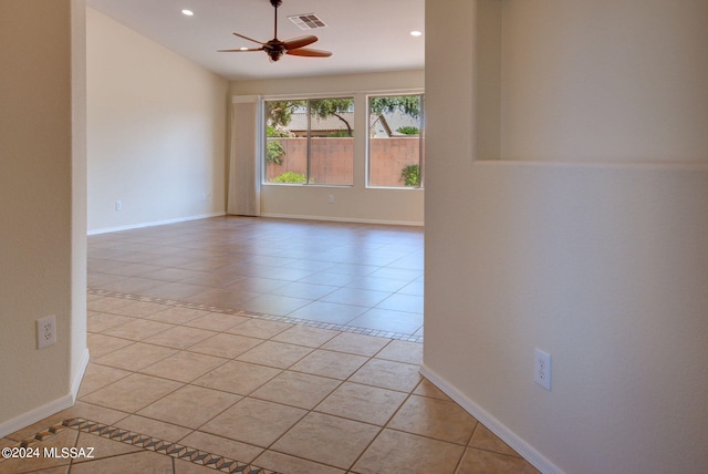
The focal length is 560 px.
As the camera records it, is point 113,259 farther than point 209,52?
No

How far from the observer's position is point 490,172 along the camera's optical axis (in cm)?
206

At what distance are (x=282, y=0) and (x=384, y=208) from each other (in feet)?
13.1

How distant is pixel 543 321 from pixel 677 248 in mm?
587

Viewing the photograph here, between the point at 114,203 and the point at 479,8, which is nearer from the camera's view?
the point at 479,8

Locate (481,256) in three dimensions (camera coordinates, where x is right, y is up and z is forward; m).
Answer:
(0.49, -0.07, 2.14)

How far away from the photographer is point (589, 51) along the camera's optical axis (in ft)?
5.69

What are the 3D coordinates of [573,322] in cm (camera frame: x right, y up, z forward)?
(63, -25, 162)

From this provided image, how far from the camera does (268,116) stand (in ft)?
33.6

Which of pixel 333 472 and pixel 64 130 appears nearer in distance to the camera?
pixel 333 472

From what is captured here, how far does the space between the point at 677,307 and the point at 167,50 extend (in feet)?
28.8

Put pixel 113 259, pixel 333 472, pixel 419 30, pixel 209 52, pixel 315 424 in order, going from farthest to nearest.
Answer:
pixel 209 52 > pixel 419 30 > pixel 113 259 > pixel 315 424 > pixel 333 472

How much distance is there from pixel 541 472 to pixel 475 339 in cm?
56

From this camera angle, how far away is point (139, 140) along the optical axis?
27.0ft

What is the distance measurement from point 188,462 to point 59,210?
3.58 ft

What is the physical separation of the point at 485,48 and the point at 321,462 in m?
1.63

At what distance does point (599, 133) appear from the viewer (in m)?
1.71

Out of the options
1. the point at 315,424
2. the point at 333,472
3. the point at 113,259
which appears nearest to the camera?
the point at 333,472

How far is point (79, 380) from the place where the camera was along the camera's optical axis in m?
2.48

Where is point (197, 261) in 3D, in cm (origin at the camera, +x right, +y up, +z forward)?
(-156, -25, 559)

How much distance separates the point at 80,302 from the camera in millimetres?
2576

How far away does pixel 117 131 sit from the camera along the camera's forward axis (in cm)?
782

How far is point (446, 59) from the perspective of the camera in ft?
7.72
